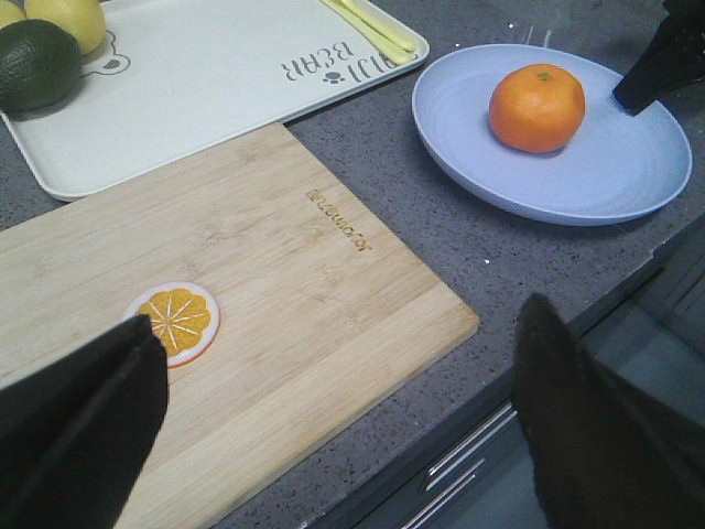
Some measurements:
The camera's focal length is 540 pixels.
<question>If I'm looking through this camera, how far away is the point at (102, 326)?</question>
<answer>32.1 cm</answer>
<question>Can you tell how far the point at (407, 149) is from the camera?</question>
<answer>46.4 cm</answer>
<question>Taking the point at (129, 332) as the reference, how far behind it is the point at (389, 273) in depth?</question>
<answer>26.3 cm</answer>
<question>Say the depth of the point at (425, 422).</question>
<answer>30.8 cm</answer>
